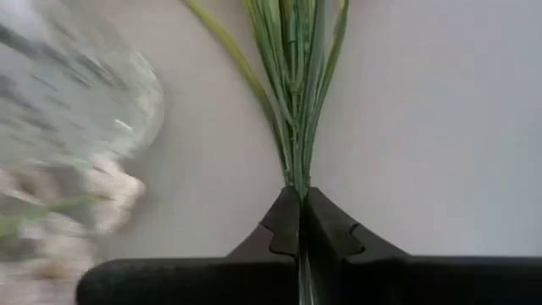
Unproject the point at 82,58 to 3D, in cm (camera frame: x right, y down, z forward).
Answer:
(-8.2, -4.1, 11.7)

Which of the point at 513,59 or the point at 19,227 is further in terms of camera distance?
the point at 513,59

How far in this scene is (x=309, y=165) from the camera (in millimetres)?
116

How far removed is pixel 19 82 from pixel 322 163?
13.2cm

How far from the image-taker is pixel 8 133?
0.361 ft

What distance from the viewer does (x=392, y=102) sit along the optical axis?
0.131 metres

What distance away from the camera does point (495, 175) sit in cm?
12.5

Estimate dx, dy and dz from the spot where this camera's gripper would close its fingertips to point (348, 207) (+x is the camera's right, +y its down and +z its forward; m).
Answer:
(0.024, 0.006, 0.016)

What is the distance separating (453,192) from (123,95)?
0.155m

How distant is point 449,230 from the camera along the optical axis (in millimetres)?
122

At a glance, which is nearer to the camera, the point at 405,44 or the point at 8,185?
the point at 8,185

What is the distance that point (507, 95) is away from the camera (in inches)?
5.13

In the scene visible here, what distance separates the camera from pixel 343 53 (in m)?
0.135

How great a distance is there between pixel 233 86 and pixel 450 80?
105mm

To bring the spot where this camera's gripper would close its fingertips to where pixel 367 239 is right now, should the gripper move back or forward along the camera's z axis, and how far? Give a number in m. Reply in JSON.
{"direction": "back", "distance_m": 0.044}

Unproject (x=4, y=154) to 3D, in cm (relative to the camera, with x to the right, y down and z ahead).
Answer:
(-10.8, 0.0, 10.9)

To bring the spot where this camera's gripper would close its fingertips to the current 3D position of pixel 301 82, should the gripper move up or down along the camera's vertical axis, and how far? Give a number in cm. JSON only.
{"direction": "up", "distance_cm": 4.9}

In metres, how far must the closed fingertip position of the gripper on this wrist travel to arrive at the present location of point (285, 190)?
0.012

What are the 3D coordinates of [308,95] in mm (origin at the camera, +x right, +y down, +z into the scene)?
(15, -25, 118)

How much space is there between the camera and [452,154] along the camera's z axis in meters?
0.127

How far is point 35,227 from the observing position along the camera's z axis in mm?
113

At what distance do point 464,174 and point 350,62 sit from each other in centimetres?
7.5

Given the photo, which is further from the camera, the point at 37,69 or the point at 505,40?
the point at 505,40

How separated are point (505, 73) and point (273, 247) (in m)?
0.146

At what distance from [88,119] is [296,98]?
0.090 m
